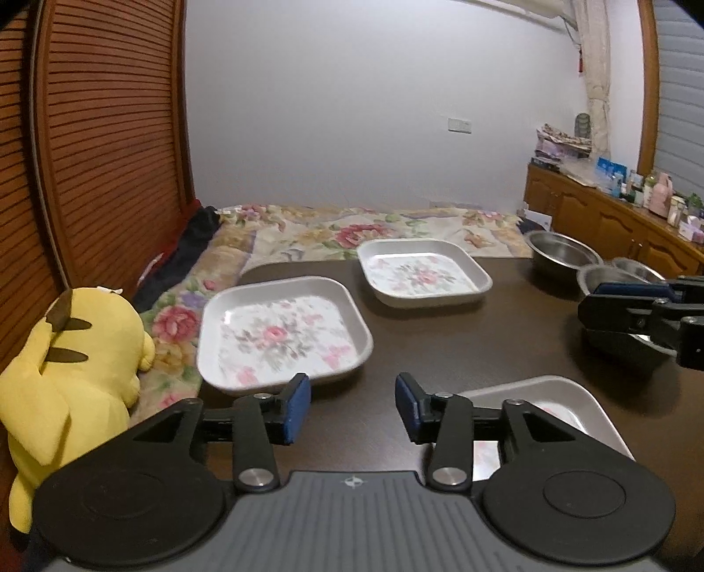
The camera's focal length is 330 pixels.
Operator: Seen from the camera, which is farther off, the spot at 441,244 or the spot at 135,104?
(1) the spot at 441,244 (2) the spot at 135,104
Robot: (2) the spot at 135,104
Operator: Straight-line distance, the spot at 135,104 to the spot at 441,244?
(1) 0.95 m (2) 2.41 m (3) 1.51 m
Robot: (1) 0.95 m
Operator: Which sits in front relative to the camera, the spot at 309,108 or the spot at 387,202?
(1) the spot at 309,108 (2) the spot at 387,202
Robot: (1) the spot at 309,108
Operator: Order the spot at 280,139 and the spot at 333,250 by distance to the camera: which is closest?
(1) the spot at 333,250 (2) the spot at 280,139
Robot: (1) the spot at 333,250
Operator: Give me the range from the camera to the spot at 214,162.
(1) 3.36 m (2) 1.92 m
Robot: (2) 1.92 m
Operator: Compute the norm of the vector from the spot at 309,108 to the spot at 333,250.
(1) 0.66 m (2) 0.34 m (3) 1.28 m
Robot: (3) 1.28 m
